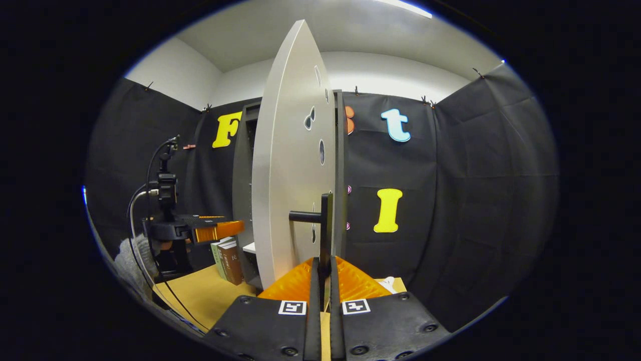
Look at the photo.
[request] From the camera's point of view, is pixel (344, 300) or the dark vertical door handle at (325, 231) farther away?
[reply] The dark vertical door handle at (325, 231)
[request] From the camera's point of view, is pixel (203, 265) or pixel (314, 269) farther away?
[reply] Pixel (203, 265)
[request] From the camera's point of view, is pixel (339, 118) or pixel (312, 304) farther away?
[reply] Pixel (339, 118)
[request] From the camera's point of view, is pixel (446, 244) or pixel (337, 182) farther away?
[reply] Pixel (446, 244)
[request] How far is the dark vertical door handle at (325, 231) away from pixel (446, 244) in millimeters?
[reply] 1027 mm
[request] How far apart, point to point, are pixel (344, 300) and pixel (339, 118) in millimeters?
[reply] 473 mm
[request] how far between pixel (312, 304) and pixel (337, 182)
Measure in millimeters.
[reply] 381 mm
